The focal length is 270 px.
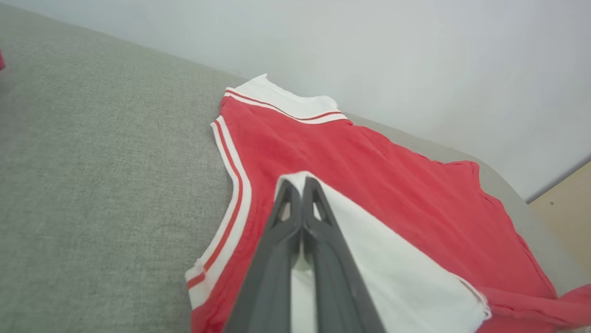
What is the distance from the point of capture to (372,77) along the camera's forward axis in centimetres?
61.9

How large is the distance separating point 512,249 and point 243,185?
0.38 metres

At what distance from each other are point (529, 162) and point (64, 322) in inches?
51.80

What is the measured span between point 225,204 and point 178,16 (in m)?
0.41

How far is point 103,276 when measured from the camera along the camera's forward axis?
0.13 meters

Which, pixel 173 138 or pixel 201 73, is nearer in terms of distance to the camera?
pixel 173 138

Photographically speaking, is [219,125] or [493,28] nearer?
[219,125]

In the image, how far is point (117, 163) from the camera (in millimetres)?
177

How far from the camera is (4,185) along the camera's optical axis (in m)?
0.14

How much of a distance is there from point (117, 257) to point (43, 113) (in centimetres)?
12.3

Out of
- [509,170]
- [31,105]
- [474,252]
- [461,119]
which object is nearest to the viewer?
[31,105]

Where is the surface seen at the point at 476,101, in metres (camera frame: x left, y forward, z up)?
(-0.489, 0.733, 0.177)

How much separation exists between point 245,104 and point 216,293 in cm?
19.7

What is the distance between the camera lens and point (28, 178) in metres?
0.14

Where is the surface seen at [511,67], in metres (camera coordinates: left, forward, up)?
(-0.549, 0.683, 0.251)

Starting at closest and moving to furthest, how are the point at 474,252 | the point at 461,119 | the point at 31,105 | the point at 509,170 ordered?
the point at 31,105 → the point at 474,252 → the point at 461,119 → the point at 509,170

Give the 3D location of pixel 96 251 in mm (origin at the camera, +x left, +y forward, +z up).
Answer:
(105, 135, -45)

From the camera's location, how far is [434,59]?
0.62m

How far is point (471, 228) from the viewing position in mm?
340

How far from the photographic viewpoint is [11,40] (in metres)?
0.22

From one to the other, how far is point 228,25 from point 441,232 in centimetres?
46.7

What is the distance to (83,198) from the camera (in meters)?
0.15
